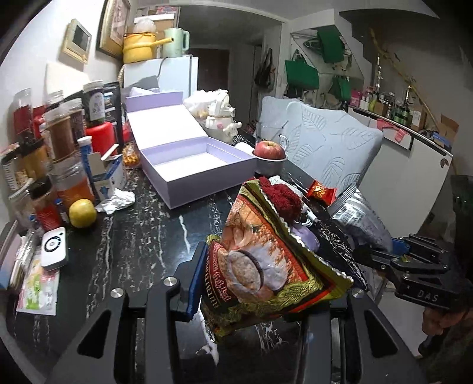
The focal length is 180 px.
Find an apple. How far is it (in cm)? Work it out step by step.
Position in the image: (266, 149)
Opposite edges: (255, 147), (285, 152)
Size in the image = sqrt((285 - 255)^2 + (152 - 147)^2) = 30 px
Real size ≈ 7.6 cm
Depth = focal length * real size / size in the image = 180 * 7.6 / 30 = 45.6 cm
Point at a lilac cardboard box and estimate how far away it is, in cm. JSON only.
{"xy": [188, 165], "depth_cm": 48.6}
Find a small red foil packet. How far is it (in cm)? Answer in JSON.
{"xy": [324, 193], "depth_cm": 36.8}
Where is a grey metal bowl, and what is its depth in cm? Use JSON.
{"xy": [266, 167], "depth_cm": 43.4}
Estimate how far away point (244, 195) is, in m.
0.09
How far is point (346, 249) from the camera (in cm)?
26.4
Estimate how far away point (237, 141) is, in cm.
72.5
